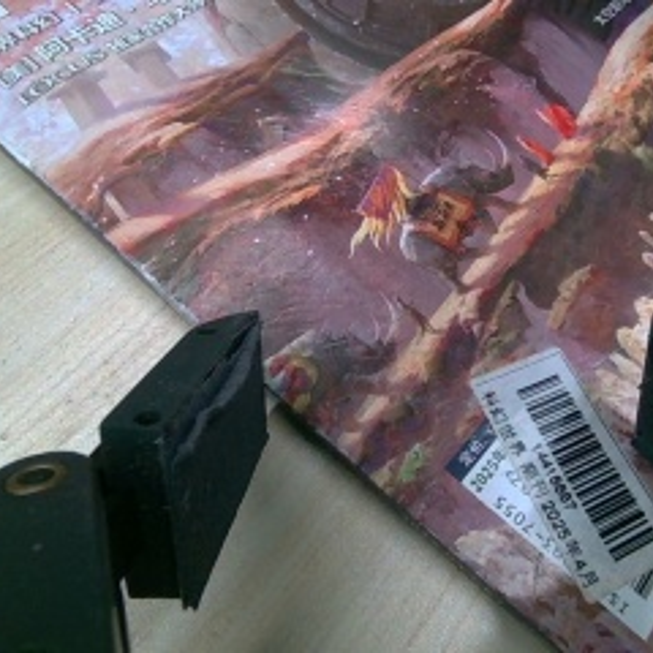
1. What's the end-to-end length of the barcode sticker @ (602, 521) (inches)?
Around 1.6 inches, longest side.
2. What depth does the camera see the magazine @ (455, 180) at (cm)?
It's 12.9 centimeters away.
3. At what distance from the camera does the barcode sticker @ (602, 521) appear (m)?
Somewhere near 0.100 meters.
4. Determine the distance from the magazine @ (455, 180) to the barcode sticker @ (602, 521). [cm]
I'd say 7.4 centimeters.
